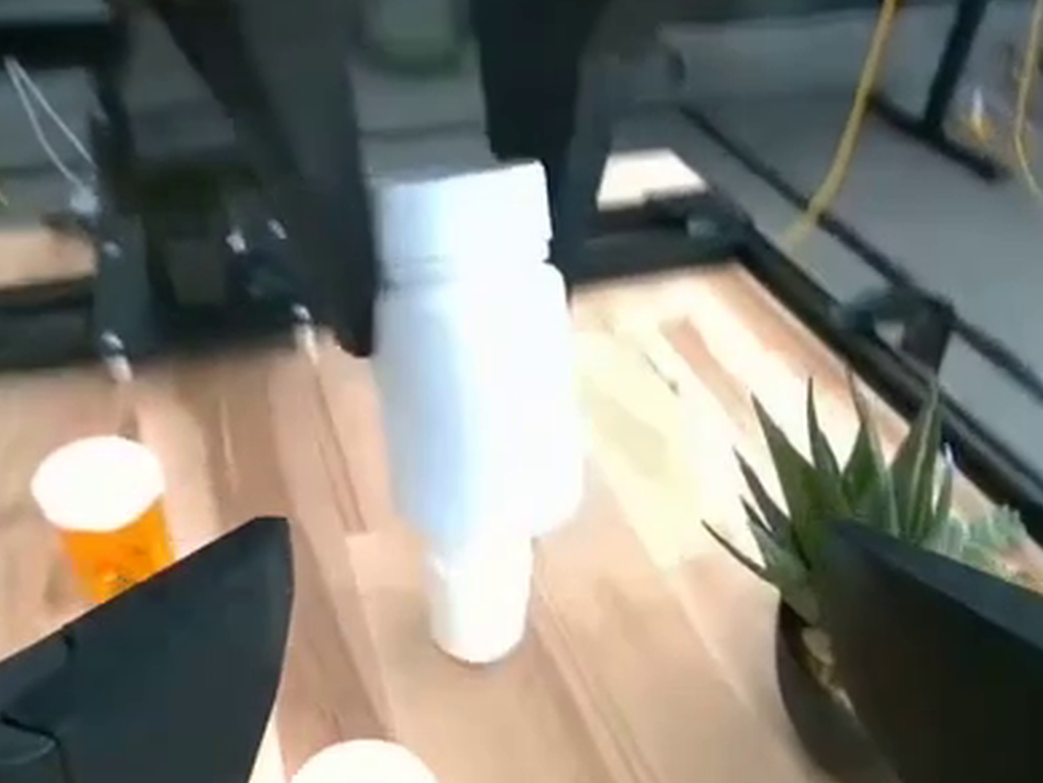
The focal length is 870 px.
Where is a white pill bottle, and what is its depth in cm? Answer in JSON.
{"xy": [473, 315], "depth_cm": 15.4}
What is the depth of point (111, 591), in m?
0.366
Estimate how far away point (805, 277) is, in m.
0.574
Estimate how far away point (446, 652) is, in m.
0.360
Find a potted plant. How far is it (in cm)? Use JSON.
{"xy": [864, 489], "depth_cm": 29.5}
